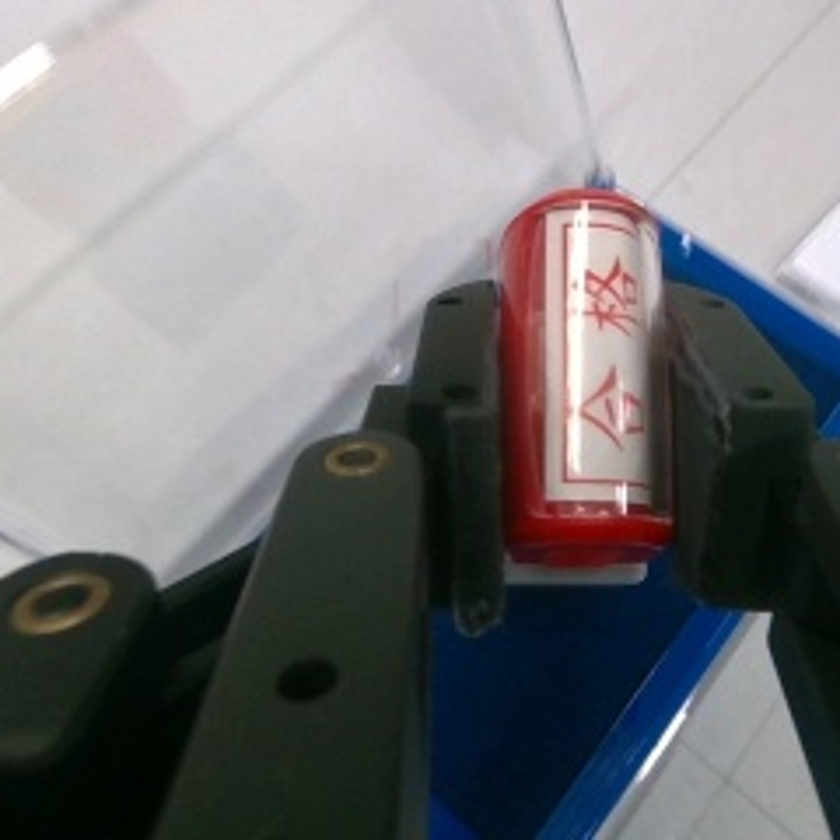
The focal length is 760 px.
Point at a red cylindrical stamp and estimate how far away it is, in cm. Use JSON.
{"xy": [586, 400], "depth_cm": 9.7}
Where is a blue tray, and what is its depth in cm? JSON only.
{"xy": [565, 691], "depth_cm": 13.9}
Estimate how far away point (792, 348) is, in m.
0.17
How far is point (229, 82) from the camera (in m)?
0.21
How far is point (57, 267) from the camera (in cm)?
18.5
